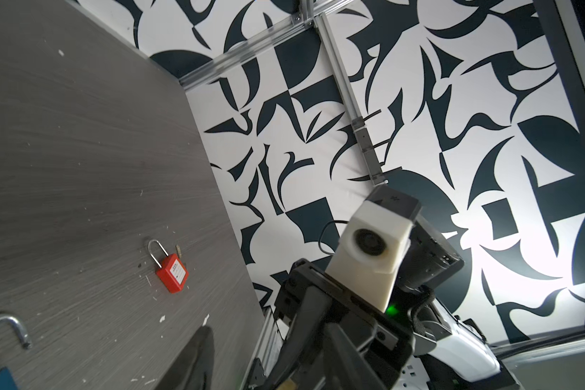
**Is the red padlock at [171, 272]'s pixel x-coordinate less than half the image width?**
yes

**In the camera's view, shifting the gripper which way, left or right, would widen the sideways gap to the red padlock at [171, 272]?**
right

